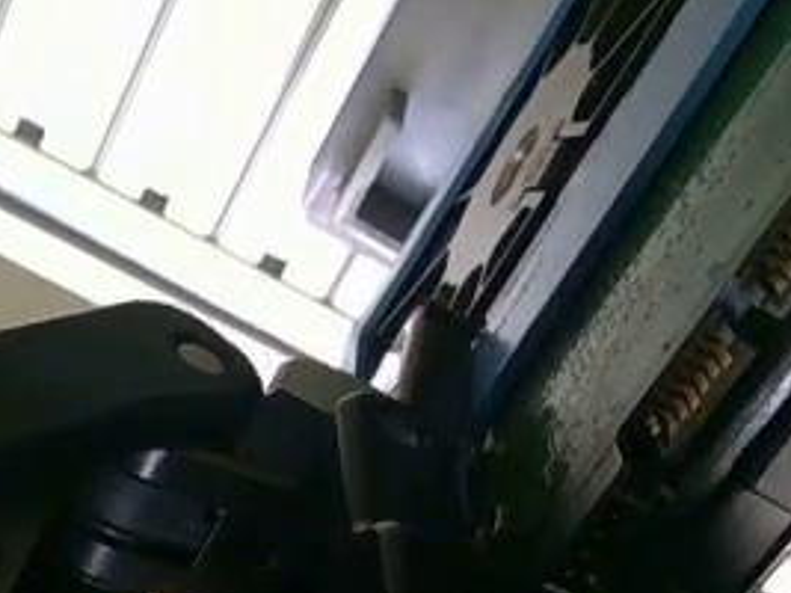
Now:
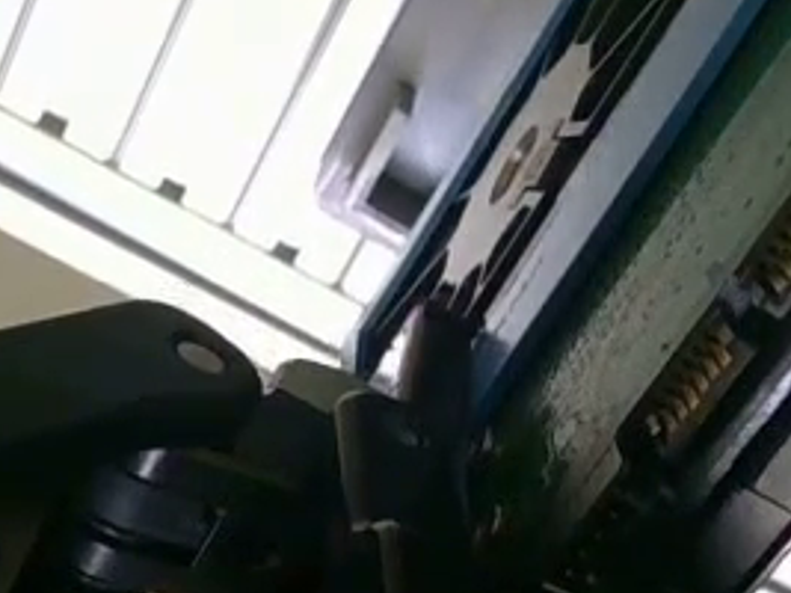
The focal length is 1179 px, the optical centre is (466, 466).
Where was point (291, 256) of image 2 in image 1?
[279, 269]
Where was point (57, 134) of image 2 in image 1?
[34, 144]
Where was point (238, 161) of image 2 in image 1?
[223, 171]
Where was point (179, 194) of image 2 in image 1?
[161, 205]
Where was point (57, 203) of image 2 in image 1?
[35, 214]
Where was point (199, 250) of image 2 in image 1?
[183, 263]
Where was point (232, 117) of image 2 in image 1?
[216, 126]
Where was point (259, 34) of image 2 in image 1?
[243, 39]
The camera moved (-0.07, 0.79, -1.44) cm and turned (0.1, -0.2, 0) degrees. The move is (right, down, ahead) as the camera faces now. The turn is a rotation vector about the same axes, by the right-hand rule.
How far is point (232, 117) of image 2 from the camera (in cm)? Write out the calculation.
In image 1: (216, 126)
Lens distortion: small
Without the rotation = (216, 126) rotated by (-0.1, 0.2, 0) degrees = (220, 128)
Shift in x = 220 - 232 = -12 px
Pixels from centre = 220 - 466 = -246 px
Depth = (focal length × move right - pixels from centre × move ahead) / shift = (1179 × (-0.07) - (-246) × (-1.44)) / (-12) = (-82.53 - 354.24) / (-12) = -436.77 / (-12) = 36.4 cm
